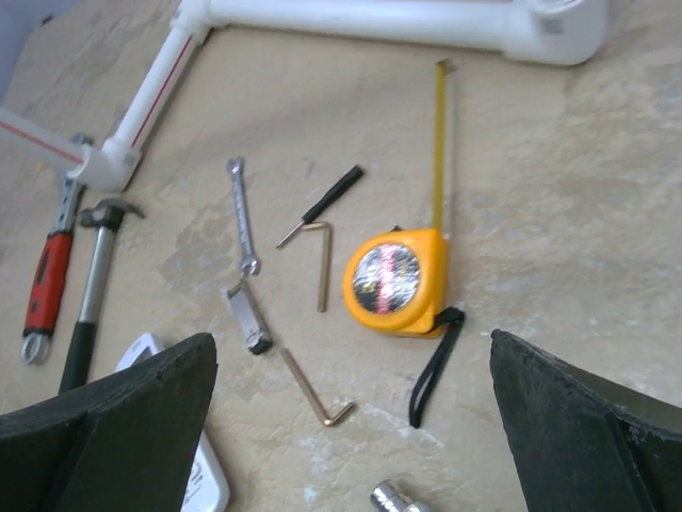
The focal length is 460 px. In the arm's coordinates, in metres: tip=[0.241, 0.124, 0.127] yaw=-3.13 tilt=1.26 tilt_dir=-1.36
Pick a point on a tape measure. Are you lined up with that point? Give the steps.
Tape measure: pixel (395, 280)
Spot straight below the gripper: (464, 384)
Gap right in the image ~ -0.024 m
Gap up in the image ~ 0.053 m
Image right, in the arm's axes = (cos(yaw), sin(yaw)) = (cos(-3.13), sin(-3.13)) = (-1.000, -0.012)
Image up, in the arm's axes = (-sin(yaw), cos(yaw)) = (0.012, -1.000)
Move = gap right * image right + gap up * image up = -0.024 * (-1.000, -0.012) + 0.053 * (0.012, -1.000) = (0.025, -0.053) m
New position = tip + move = (0.241, 0.124) + (0.025, -0.053) = (0.266, 0.071) m
Distance to move = sqrt(0.025**2 + (-0.053)**2) = 0.059 m
Lined up (within 0.02 m)? 0.059 >= 0.02, so no
